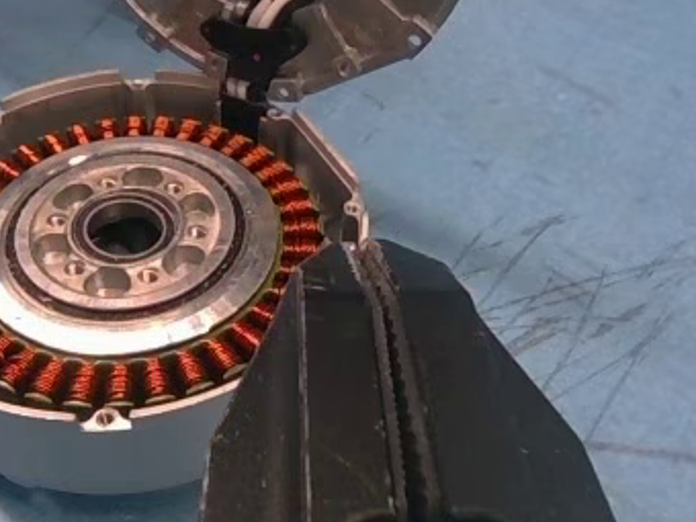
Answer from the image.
Q1. Compare the depth of the spot at pixel 95,234 and the spot at pixel 682,132. Which is farther?
A1. The spot at pixel 682,132

Q2. Give me the direct distance from the spot at pixel 95,234 to the spot at pixel 682,132. [cm] Round it.
A2. 17 centimetres

Q3. What distance is the spot at pixel 621,480 from the camera at, in cm? Round it.
A3. 17 centimetres

Q4. What is the distance between the camera and the spot at pixel 512,179, in cm? Round it.
A4. 22 centimetres

Q5. What is the distance between the camera and the spot at pixel 273,119, in cm? Round it.
A5. 18 centimetres

Q6. Looking at this photo, is the spot at pixel 56,215 or the spot at pixel 406,236 farther from where the picture was taken?
A6. The spot at pixel 406,236

Q7. Any idea how far the spot at pixel 621,480 is from the spot at pixel 56,215, in cm? Round it.
A7. 12 centimetres

